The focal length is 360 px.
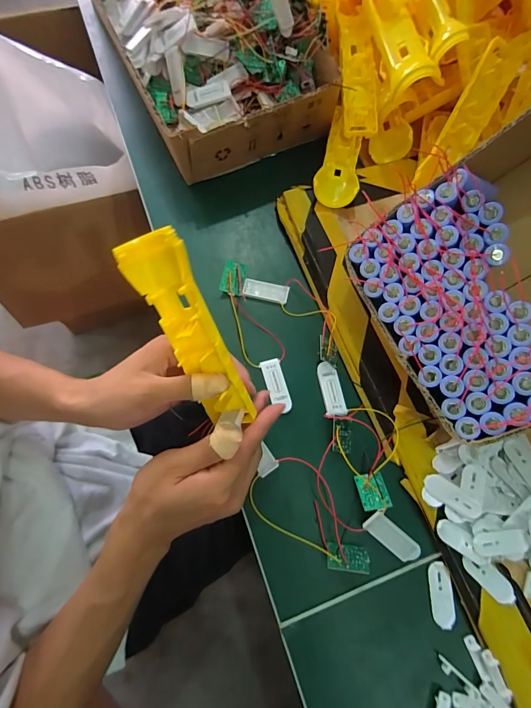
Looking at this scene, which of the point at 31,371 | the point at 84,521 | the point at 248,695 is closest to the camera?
the point at 31,371

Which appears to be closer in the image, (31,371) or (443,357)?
(443,357)

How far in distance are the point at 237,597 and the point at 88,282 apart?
85.6 centimetres

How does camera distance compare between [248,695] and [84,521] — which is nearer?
[84,521]

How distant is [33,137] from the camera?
838 mm

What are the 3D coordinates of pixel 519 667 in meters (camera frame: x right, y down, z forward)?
(0.207, 0.256, 0.290)

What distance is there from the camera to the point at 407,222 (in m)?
0.320

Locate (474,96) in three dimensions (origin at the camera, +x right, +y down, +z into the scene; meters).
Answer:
(0.226, -0.279, 0.385)

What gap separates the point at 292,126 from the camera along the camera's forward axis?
0.433 m

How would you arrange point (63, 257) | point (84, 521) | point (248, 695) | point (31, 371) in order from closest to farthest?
point (31, 371) < point (84, 521) < point (63, 257) < point (248, 695)

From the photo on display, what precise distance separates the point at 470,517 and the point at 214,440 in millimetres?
237

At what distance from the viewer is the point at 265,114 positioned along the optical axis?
39.0 centimetres

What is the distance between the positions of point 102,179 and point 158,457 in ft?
1.937

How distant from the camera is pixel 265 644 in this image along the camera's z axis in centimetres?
92.1

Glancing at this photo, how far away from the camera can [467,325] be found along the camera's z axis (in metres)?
0.294

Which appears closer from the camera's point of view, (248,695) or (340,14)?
(340,14)

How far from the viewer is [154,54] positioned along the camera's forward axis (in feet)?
1.443

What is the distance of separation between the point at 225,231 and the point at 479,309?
0.288 metres

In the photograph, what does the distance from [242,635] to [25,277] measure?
1.027 m

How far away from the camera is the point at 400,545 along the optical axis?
319 mm

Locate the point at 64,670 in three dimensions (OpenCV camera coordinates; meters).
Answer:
(-0.163, 0.257, 0.288)

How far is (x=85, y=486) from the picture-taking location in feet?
1.383

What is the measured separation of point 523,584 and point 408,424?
16.1cm
